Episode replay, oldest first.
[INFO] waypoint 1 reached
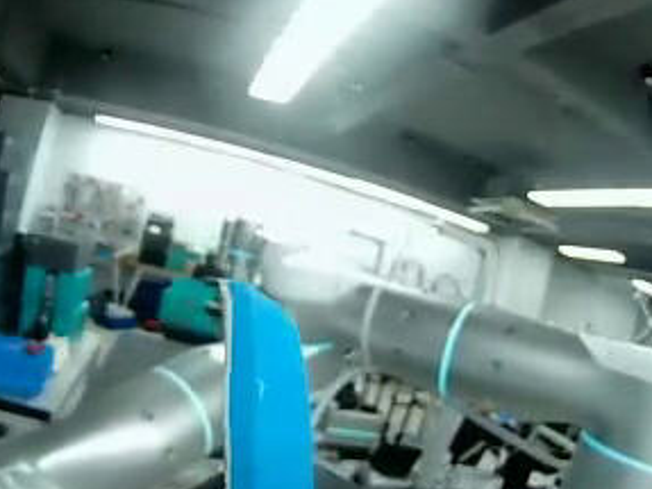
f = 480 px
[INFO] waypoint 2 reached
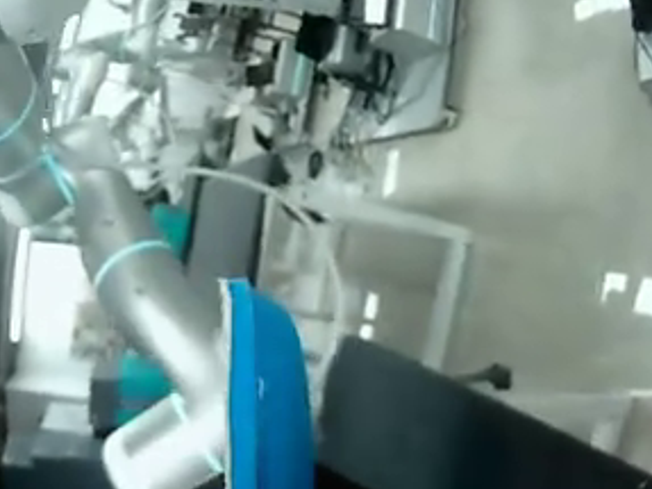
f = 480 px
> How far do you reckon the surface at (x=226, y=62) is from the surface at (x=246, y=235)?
Around 289 centimeters.
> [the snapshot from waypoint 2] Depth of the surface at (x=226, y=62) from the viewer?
Around 374 centimeters.
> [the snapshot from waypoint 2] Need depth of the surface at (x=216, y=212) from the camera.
Around 179 centimeters.
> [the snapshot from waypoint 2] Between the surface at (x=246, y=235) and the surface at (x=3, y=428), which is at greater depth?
The surface at (x=3, y=428).
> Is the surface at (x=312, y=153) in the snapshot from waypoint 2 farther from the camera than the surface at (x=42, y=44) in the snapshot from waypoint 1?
No.
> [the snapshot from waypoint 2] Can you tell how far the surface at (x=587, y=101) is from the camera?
Around 116 centimeters.
